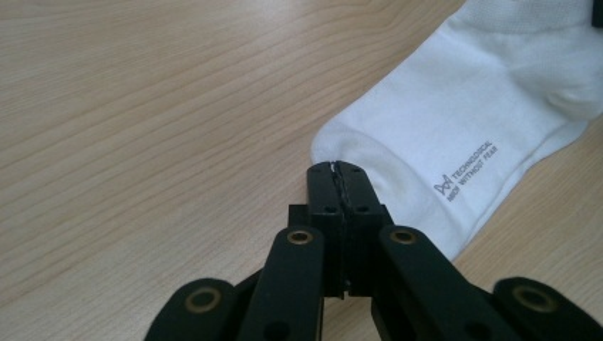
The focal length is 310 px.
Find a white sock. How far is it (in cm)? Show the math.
Position in the image: (488, 100)
Edge pixels: (420, 47), (532, 164)
Size in the image = √((532 - 420)² + (164 - 47)²) = 162 px
Actual size ≈ 9.0 cm
Distance from the camera = focal length × actual size / size in the image = 310 × 9.0 / 162 = 17.2 cm
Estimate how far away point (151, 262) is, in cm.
13.1
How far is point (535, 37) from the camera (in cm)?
16.6
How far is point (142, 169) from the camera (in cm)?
15.0
